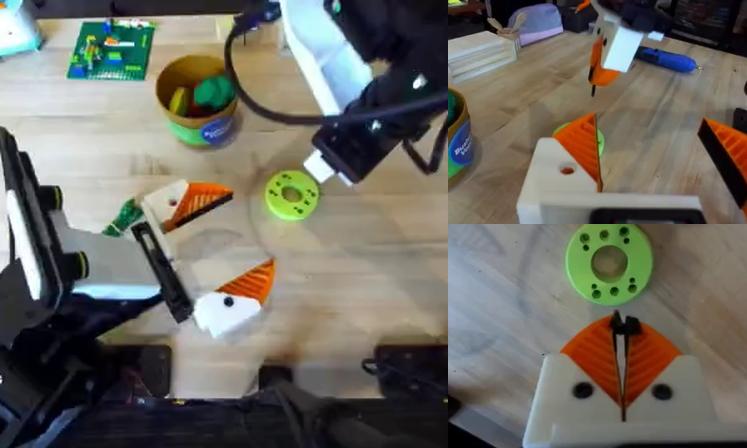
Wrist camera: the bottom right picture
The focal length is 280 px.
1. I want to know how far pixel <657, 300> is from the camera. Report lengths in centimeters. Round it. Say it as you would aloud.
Thirty-two centimetres
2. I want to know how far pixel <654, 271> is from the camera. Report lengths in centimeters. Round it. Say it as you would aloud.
Thirty centimetres
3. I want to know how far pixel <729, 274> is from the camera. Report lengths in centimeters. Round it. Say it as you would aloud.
Thirty centimetres
